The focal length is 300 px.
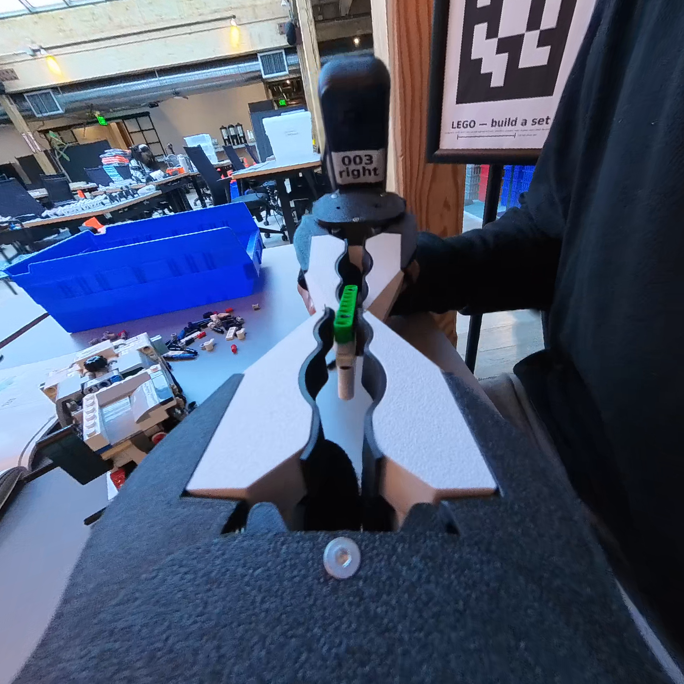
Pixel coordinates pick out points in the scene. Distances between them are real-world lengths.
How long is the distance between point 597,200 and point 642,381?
117mm

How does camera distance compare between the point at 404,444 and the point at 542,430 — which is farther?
the point at 542,430

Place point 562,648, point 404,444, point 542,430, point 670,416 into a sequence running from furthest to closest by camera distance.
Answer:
1. point 542,430
2. point 670,416
3. point 404,444
4. point 562,648

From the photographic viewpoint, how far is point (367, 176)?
24.4 centimetres

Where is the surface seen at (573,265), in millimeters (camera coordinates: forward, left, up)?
(235, -181, 60)

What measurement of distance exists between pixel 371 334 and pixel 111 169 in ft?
17.27

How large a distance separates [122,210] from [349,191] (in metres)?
3.79

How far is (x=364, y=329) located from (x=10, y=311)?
75.2 centimetres

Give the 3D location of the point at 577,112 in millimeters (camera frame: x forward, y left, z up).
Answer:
(224, -175, 170)

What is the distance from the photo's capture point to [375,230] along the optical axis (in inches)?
8.88

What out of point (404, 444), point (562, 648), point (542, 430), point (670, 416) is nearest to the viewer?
point (562, 648)

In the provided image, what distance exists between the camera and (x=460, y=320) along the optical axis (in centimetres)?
166.3

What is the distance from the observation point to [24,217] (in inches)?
110.39

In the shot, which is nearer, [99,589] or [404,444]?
[99,589]

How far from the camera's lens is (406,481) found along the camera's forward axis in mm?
66

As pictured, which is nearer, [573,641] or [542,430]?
[573,641]

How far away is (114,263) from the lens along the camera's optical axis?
0.40 metres

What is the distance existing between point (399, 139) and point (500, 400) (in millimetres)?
625

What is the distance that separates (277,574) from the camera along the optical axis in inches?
1.87

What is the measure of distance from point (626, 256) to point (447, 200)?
68.4cm

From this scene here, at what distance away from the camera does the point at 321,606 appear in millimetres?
44

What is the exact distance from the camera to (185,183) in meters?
4.35

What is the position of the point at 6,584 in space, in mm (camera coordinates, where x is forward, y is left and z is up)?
(174, 189, -137)
